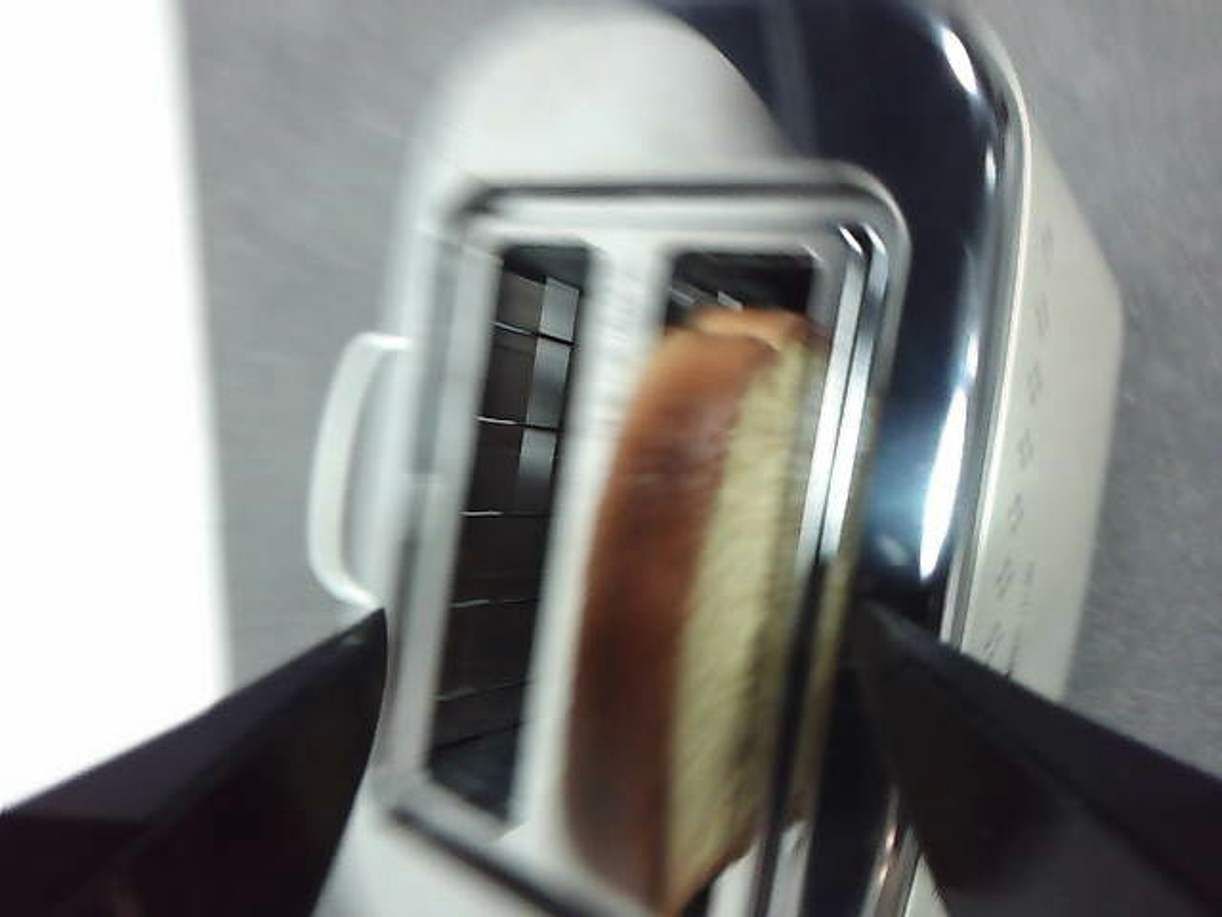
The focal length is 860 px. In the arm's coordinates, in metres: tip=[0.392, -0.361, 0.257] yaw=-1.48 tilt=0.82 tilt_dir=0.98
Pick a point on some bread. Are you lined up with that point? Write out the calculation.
Bread: pixel (690, 587)
Spot straight below the gripper: (640, 633)
Error right in the picture ≈ 0.008 m
Error up in the picture ≈ 0.006 m
Picture right, in the arm's axes = (cos(yaw), sin(yaw)) = (cos(-1.48), sin(-1.48)) = (0.091, -0.996)
Picture up, in the arm's axes = (-sin(yaw), cos(yaw)) = (0.996, 0.091)
Move = error right × picture right + error up × picture up = 0.008 × (0.091, -0.996) + 0.006 × (0.996, 0.091) = (0.007, -0.007) m
Goal = tip + move = (0.392, -0.361) + (0.007, -0.007) = (0.399, -0.368) m
Length of the move = √(0.007² + (-0.007)²) = 0.010 m
Lined up (within 0.02 m)? 0.010 < 0.02, so yes
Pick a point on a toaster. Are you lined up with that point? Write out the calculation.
Toaster: pixel (829, 161)
Spot straight below the gripper: (640, 633)
Error right in the picture ≈ 0.015 m
Error up in the picture ≈ 0.087 m
Picture right, in the arm's axes = (cos(yaw), sin(yaw)) = (cos(-1.48), sin(-1.48)) = (0.091, -0.996)
Picture up, in the arm's axes = (-sin(yaw), cos(yaw)) = (0.996, 0.091)
Move = error right × picture right + error up × picture up = 0.015 × (0.091, -0.996) + 0.087 × (0.996, 0.091) = (0.088, -0.007) m
Goal = tip + move = (0.392, -0.361) + (0.088, -0.007) = (0.480, -0.368) m
Length of the move = √(0.088² + (-0.007)²) = 0.088 m
Lined up (within 0.02 m)? 0.088 ≥ 0.02, so no
